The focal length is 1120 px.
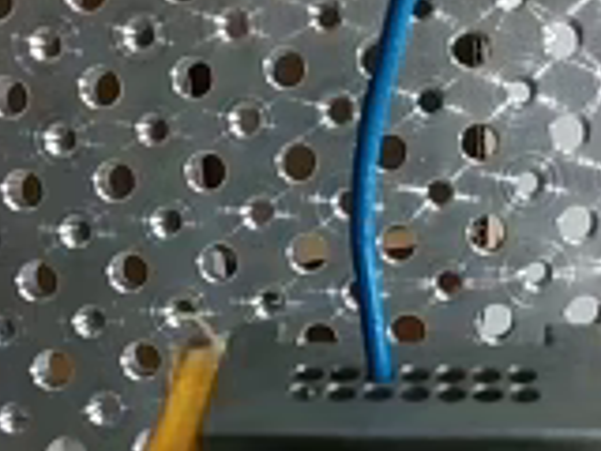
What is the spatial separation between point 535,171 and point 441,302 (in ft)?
0.12

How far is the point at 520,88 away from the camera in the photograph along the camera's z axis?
244 mm

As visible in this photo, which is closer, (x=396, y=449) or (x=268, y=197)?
(x=396, y=449)

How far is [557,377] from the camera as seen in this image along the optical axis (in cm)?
11.6

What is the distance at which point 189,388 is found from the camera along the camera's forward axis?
123 millimetres

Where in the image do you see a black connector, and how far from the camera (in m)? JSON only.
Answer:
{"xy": [407, 411], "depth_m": 0.111}

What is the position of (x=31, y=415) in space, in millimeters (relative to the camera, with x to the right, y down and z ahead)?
(-60, 43, 259)

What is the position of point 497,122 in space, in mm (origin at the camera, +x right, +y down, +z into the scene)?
(43, -23, 245)

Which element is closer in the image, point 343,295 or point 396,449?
point 396,449

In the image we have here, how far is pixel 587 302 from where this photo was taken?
246mm

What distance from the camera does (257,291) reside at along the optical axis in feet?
0.83

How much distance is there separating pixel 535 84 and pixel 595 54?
14mm

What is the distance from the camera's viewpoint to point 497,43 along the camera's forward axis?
244mm

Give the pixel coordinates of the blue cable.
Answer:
[369, 174]

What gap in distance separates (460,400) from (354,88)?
0.469 feet

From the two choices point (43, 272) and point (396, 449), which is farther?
point (43, 272)

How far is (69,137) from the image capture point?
0.838 feet

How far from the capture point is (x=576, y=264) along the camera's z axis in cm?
24.5

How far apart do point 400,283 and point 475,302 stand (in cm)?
1.7
